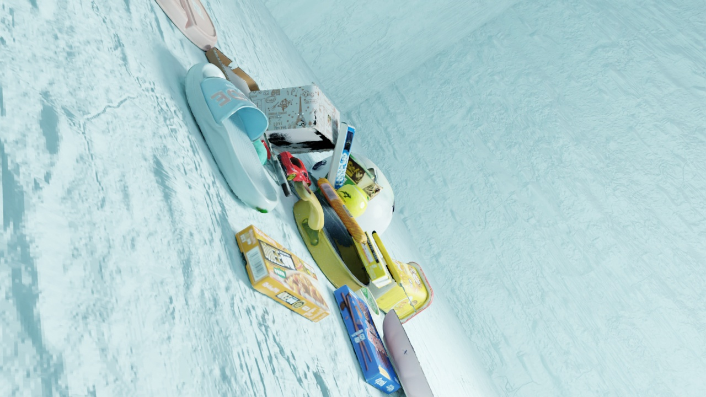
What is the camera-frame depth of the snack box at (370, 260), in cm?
94.2
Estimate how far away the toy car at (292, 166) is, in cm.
90.8
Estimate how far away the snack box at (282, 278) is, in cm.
60.6
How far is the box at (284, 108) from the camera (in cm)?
95.2
